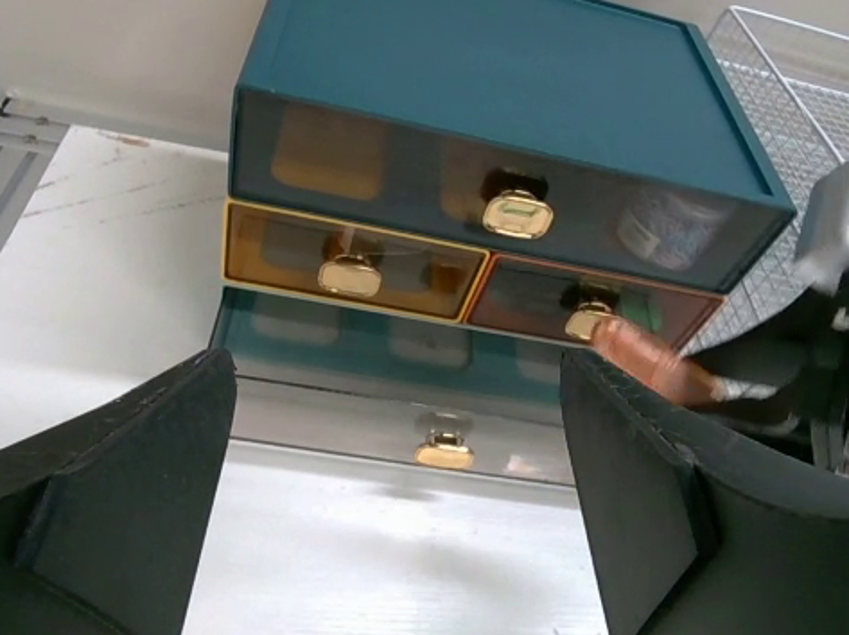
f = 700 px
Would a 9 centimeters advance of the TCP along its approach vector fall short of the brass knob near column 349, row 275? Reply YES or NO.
YES.
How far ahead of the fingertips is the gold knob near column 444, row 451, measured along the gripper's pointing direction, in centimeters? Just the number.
12.2
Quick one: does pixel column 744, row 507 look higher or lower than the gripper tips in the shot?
Lower.
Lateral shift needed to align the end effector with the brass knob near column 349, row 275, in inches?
1.5 left
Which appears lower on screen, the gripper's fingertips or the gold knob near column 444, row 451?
The gold knob near column 444, row 451.
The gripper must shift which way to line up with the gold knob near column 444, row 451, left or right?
right
